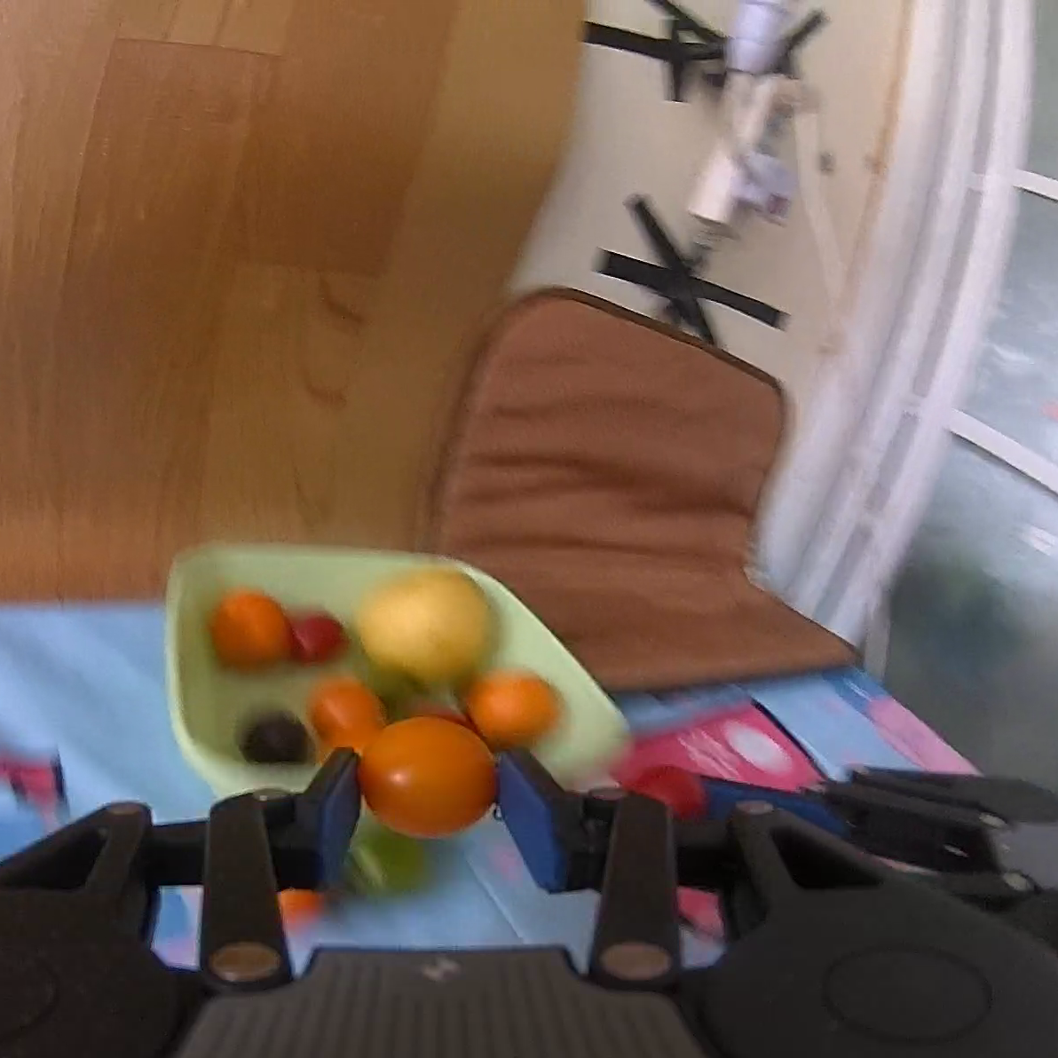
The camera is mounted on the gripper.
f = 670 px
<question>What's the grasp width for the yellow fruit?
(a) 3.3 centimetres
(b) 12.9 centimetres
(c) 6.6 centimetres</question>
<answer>(c)</answer>
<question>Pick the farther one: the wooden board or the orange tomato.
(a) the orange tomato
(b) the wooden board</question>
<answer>(b)</answer>
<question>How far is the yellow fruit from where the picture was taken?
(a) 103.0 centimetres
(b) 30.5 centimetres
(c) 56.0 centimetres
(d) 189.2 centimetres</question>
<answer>(b)</answer>
